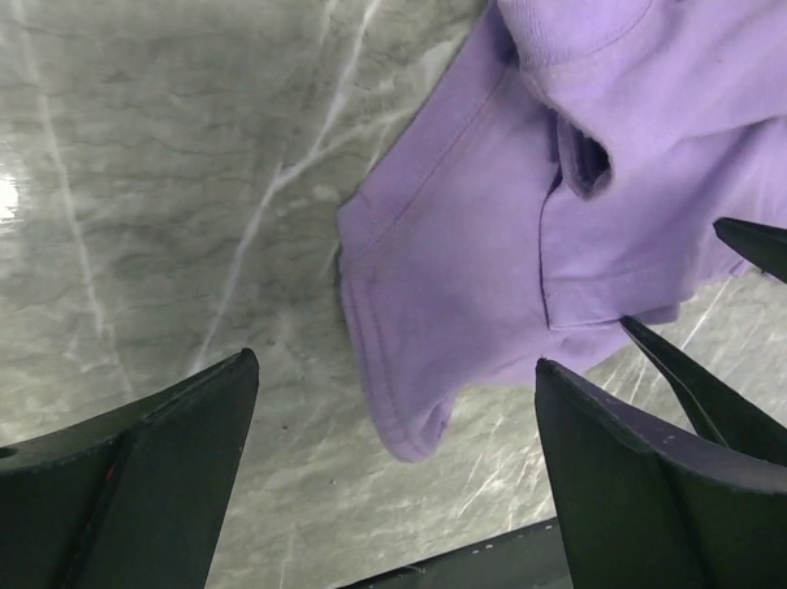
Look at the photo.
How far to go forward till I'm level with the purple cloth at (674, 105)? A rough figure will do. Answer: Around 8 cm to go.
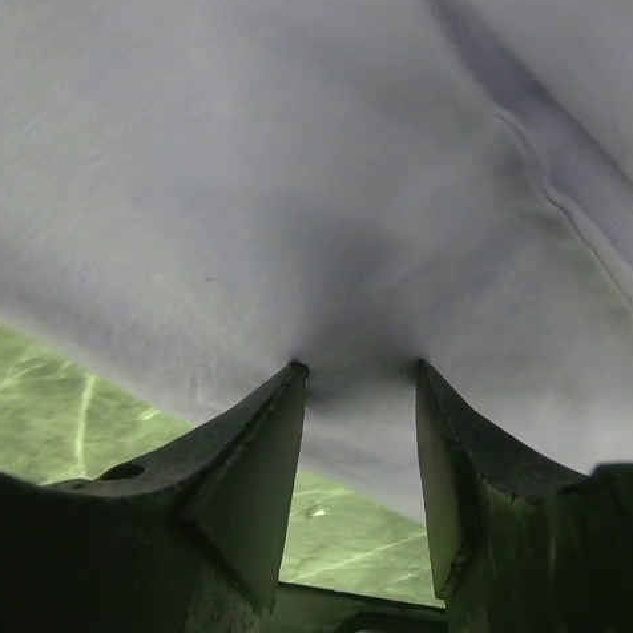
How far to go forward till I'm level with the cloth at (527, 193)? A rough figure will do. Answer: Around 1 cm to go.
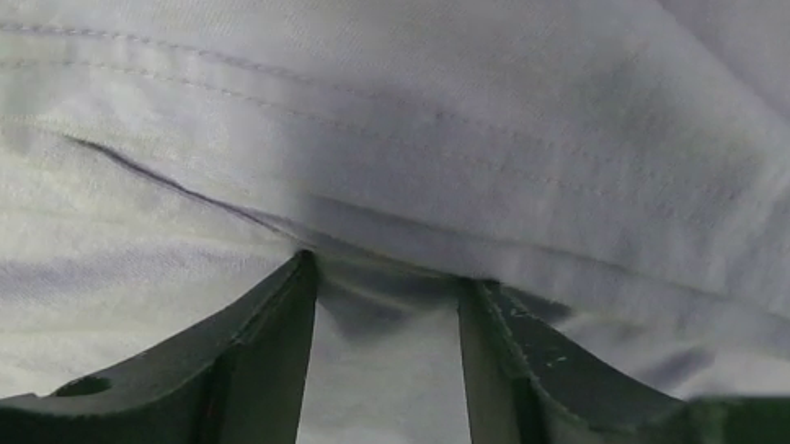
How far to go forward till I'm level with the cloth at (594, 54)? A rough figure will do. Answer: Around 1 cm to go.
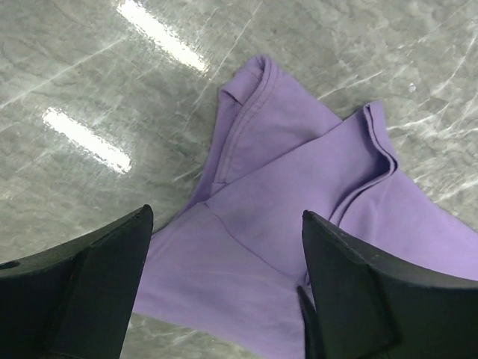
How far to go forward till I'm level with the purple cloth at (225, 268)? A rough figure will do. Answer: Around 2 cm to go.
